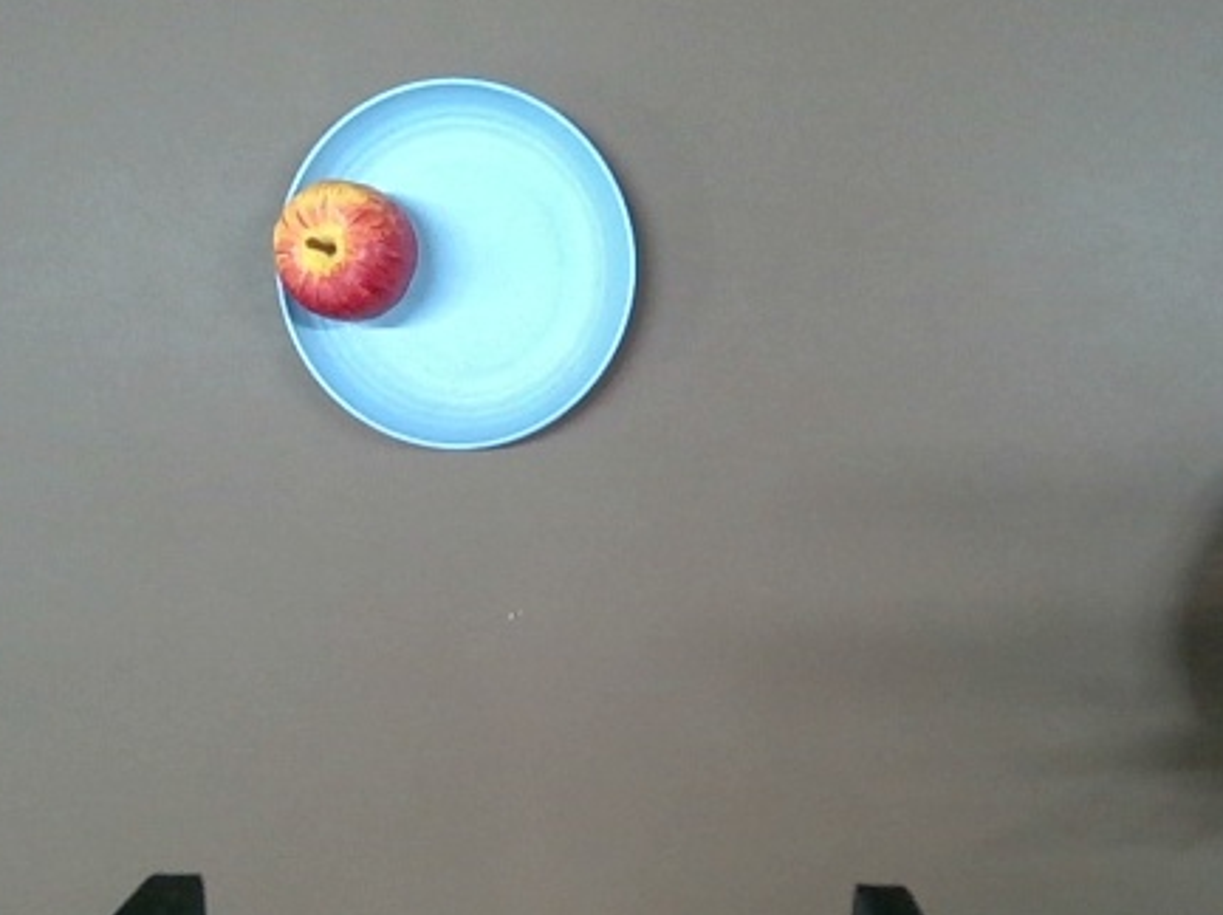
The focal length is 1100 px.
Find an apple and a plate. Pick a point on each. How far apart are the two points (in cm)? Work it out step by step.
Apple: at (348, 252), depth ≈ 56.7 cm
Plate: at (504, 272), depth ≈ 61.8 cm
Offset across the image ≈ 7.6 cm
Depth offset = 61.8 − 56.7 = 5.1 cm
Straight-line distance = √(offset across the image² + depth offset²) = √(7.6² + 5.1²) = 9.2 cm
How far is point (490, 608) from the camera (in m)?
0.66
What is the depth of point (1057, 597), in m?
0.64
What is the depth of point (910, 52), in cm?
59.5
